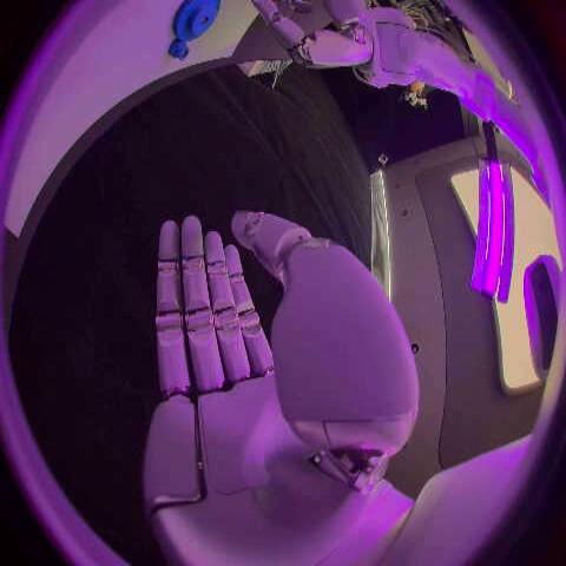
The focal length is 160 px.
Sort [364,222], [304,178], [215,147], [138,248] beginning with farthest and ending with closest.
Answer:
[364,222] → [304,178] → [215,147] → [138,248]

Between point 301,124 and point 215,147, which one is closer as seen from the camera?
point 215,147

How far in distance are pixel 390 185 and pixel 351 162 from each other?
0.90 metres

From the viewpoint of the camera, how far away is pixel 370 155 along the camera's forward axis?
2.10 meters

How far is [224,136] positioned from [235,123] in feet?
0.34

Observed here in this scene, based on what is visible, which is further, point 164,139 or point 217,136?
point 217,136

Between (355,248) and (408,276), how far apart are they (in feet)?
2.36

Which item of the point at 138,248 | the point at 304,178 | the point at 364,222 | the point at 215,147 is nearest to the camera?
the point at 138,248

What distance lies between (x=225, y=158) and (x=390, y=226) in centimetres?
211.9

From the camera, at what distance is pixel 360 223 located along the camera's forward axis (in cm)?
162.2

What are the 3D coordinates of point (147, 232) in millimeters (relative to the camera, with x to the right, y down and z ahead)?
(-396, -118, 370)

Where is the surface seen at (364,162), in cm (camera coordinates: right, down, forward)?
(143.7, -161.6, 215.2)

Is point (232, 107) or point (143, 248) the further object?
point (232, 107)

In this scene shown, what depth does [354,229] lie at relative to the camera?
1471mm

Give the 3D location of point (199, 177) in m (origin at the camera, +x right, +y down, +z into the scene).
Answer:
(-0.291, -0.305, 0.487)

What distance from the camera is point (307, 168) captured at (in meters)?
0.97

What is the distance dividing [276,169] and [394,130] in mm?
2621

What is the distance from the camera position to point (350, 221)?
1.42 meters

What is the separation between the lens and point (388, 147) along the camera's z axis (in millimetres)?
1938

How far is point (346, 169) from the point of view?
1484 millimetres

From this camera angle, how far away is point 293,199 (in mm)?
849

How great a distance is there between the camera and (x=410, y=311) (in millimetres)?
1286

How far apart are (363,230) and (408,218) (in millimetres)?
719
